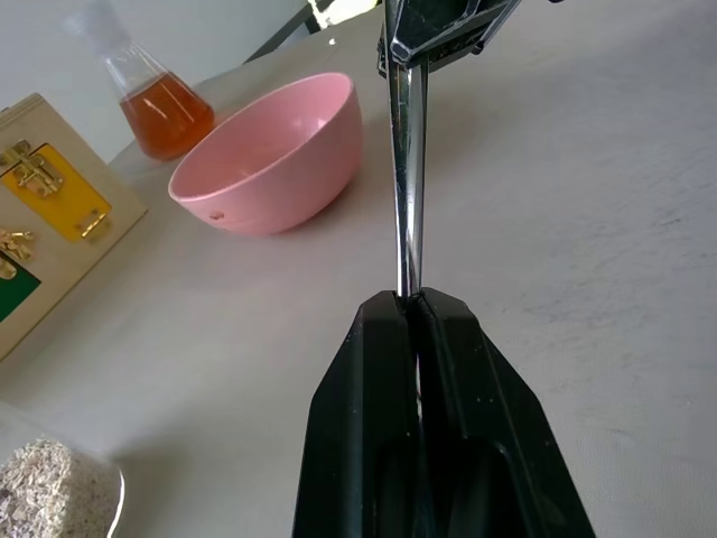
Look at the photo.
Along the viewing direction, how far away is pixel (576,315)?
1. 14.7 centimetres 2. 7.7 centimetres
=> 1
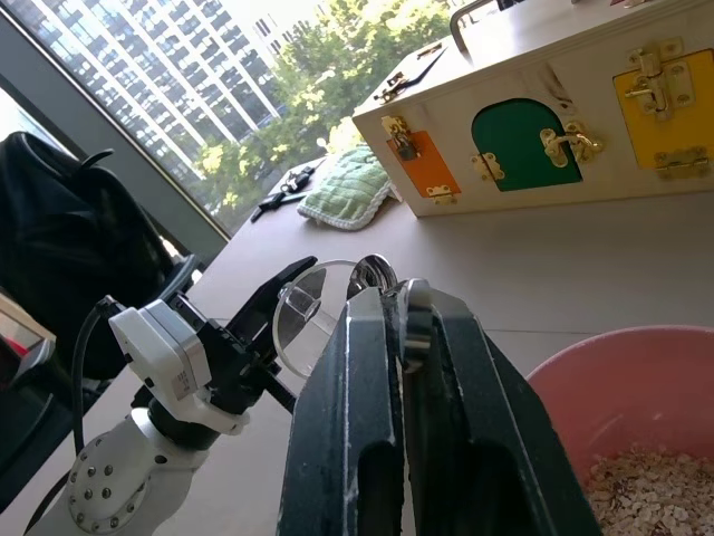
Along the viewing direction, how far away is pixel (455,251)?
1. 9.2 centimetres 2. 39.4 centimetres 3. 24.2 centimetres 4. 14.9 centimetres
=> 2
